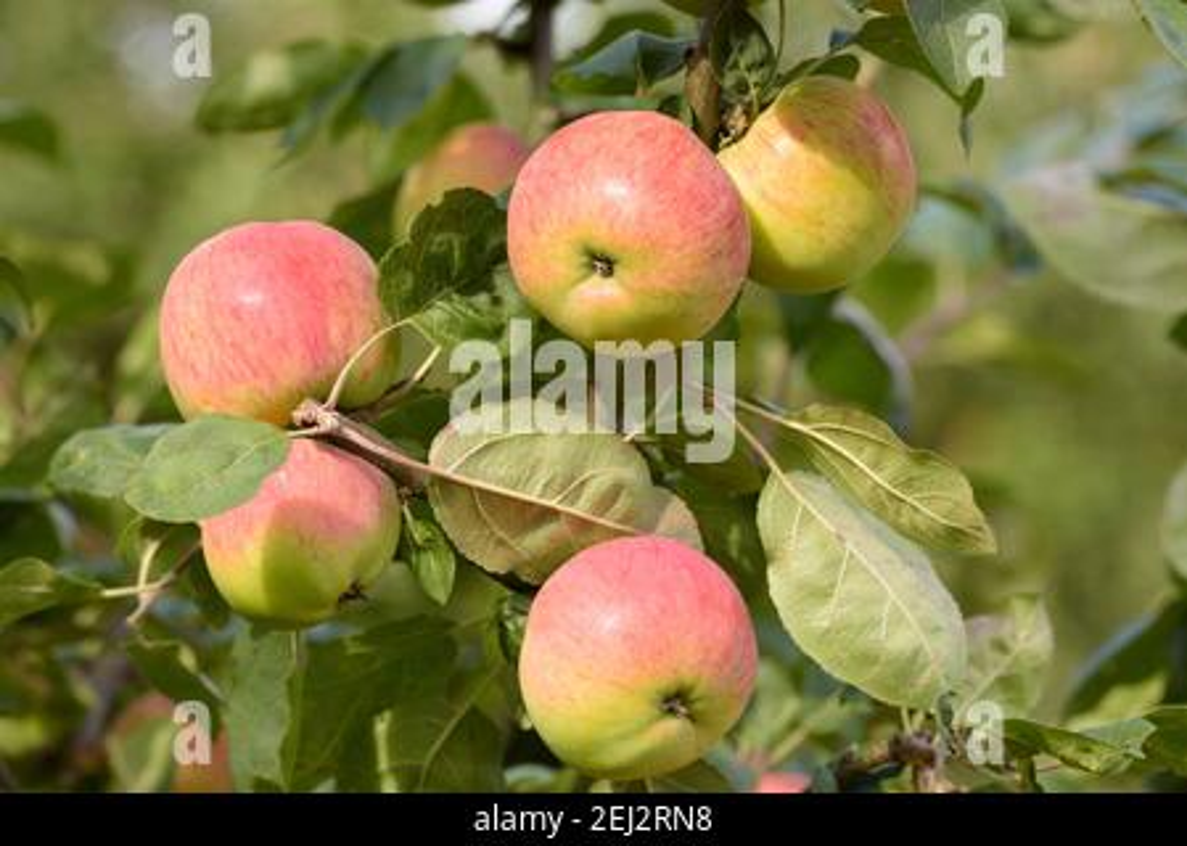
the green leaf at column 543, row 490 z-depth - 860 millimetres
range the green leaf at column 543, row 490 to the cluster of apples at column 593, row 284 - 66 millimetres
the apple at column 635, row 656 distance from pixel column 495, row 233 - 149 millimetres
